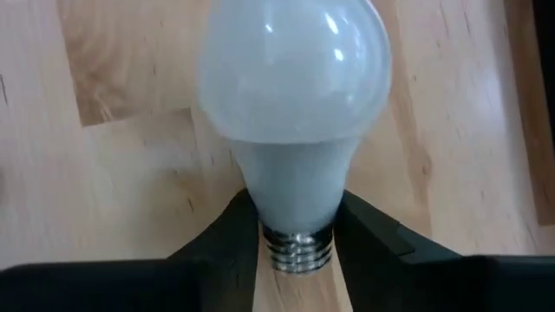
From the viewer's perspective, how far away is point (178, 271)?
3.6cm

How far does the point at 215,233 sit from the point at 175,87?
7.2 centimetres

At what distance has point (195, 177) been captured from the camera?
0.118 meters

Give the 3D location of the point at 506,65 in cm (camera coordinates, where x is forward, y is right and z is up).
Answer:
(12.0, 9.9, 3.8)

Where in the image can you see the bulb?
[293,113]

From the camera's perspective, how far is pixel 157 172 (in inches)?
4.62

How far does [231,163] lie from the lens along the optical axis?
0.387ft

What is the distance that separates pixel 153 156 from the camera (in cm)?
11.7

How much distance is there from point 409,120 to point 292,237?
0.071 metres

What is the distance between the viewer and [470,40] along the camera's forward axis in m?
0.119

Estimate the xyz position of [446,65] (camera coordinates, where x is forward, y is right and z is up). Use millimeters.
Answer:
(119, 72, 38)

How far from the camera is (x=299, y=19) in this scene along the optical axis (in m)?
0.094

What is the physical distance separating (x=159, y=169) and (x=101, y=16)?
67 mm

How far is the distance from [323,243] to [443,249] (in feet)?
0.133

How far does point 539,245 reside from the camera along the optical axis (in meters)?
0.122
